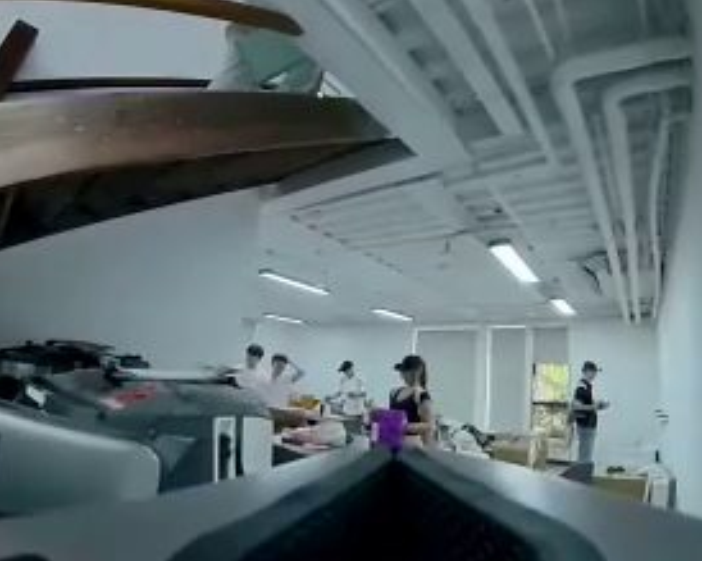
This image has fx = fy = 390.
Q: If I'm looking through this camera, how far away is the surface at (x=467, y=208)?
(A) 1.51 metres
(B) 3.07 metres
A: B
Q: Tell me which of the surface at (x=436, y=137) and the surface at (x=295, y=175) sits nearer to the lens.
(A) the surface at (x=436, y=137)
(B) the surface at (x=295, y=175)
A: A
Q: 1.5 metres: is the surface at (x=219, y=318) farther than that from the camera?
(A) No
(B) Yes
A: B
Q: quick check: the surface at (x=190, y=170) or the surface at (x=636, y=221) closer to cam?
(A) the surface at (x=636, y=221)
(B) the surface at (x=190, y=170)
A: B
Q: What's the depth of the surface at (x=185, y=219) in this frame?
(A) 2.38 metres
(B) 3.49 metres
A: A
